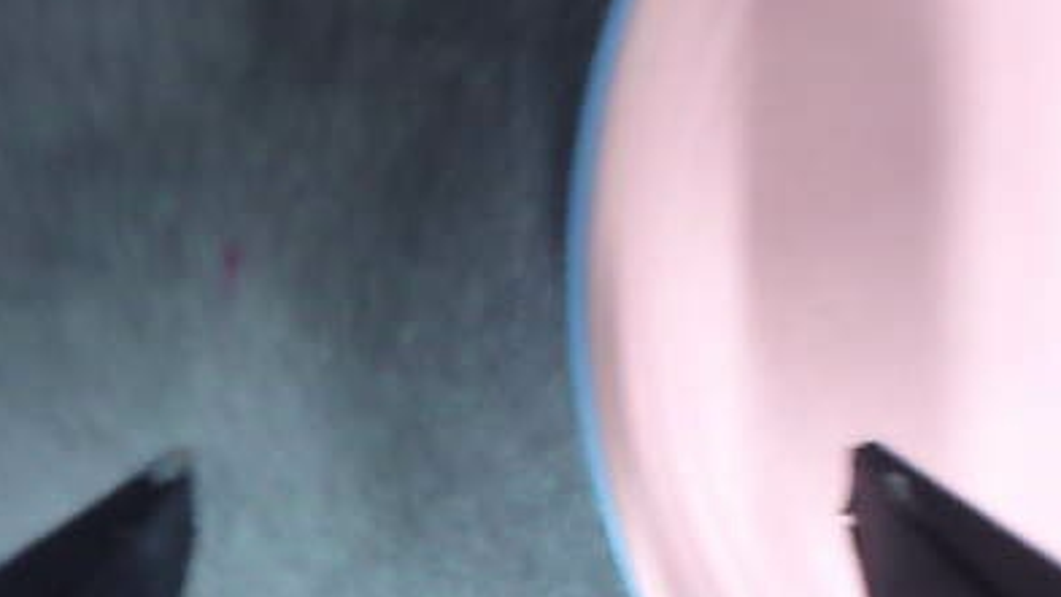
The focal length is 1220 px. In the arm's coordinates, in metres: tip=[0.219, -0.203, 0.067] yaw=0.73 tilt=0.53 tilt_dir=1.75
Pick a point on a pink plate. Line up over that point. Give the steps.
Pink plate: pixel (975, 163)
Where the gripper would land: (430, 437)
Error right in the picture ≈ 0.084 m
Error up in the picture ≈ 0.039 m
Picture right, in the arm's axes = (cos(yaw), sin(yaw)) = (cos(0.73), sin(0.73)) = (0.745, 0.667)
Picture up, in the arm's axes = (-sin(yaw), cos(yaw)) = (-0.667, 0.745)
Move = error right × picture right + error up × picture up = 0.084 × (0.745, 0.667) + 0.039 × (-0.667, 0.745) = (0.037, 0.085) m
Goal = tip + move = (0.219, -0.203) + (0.037, 0.085) = (0.256, -0.118) m
Length of the move = √(0.037² + 0.085²) = 0.093 m
Lined up to begin with (within 0.02 m)? 0.093 ≥ 0.02, so no
